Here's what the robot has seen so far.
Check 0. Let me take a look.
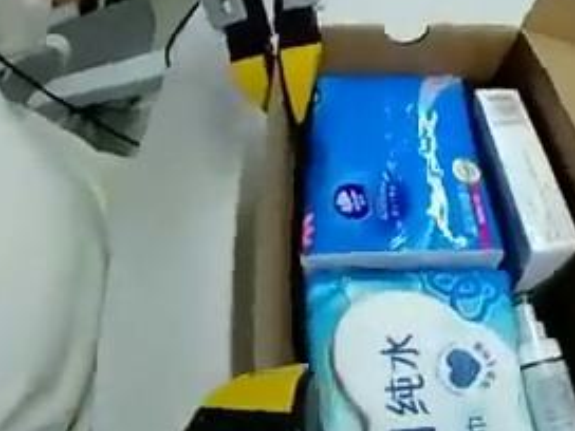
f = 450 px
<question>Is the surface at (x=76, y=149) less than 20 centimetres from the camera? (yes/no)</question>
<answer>no</answer>
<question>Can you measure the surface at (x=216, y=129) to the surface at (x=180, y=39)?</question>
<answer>Estimated: 15.2 centimetres.</answer>
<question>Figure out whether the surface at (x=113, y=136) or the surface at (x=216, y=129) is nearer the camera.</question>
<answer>I'd say the surface at (x=216, y=129).</answer>
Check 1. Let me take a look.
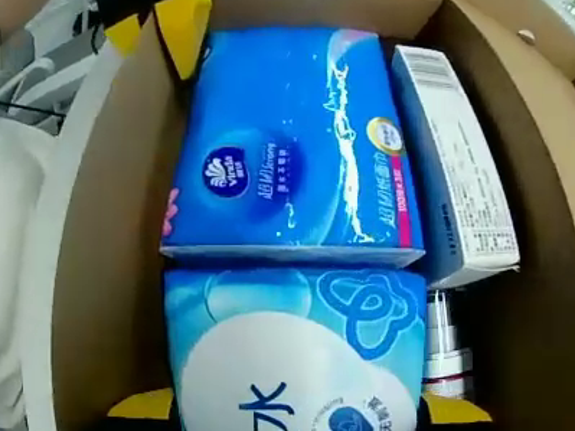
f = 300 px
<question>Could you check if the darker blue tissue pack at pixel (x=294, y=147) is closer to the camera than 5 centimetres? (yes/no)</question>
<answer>no</answer>
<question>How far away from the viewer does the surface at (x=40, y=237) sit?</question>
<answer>Somewhere near 6.5 centimetres.</answer>
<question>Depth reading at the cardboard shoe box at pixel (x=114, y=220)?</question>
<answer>Looks like 9.3 centimetres.</answer>
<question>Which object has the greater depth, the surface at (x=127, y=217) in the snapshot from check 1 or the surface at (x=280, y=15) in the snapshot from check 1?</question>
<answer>The surface at (x=280, y=15) in the snapshot from check 1 is deeper.</answer>
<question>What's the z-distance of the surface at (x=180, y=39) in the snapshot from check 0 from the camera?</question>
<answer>I'd say 42.9 centimetres.</answer>
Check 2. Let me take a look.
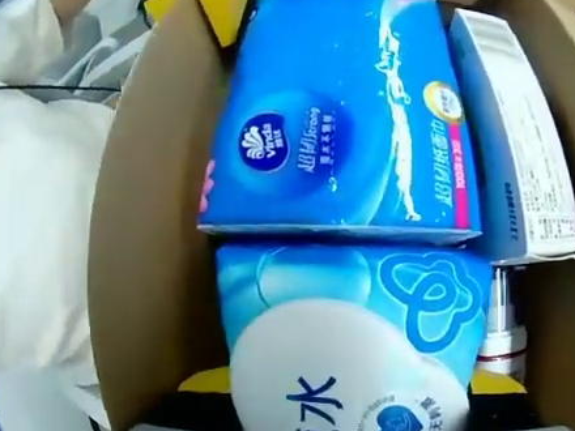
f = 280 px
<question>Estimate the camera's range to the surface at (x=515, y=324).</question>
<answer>About 8.1 centimetres.</answer>
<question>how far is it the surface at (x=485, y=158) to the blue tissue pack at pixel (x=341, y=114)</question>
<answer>About 5.5 centimetres.</answer>
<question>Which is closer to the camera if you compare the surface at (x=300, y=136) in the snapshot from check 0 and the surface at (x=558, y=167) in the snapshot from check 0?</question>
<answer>The surface at (x=558, y=167) in the snapshot from check 0 is nearer.</answer>
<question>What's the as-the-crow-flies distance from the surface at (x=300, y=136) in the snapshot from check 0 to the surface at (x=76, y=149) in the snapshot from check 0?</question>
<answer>26.6 centimetres or so.</answer>
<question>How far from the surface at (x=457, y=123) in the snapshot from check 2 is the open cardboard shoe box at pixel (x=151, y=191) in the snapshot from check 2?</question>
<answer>approx 10.6 centimetres</answer>
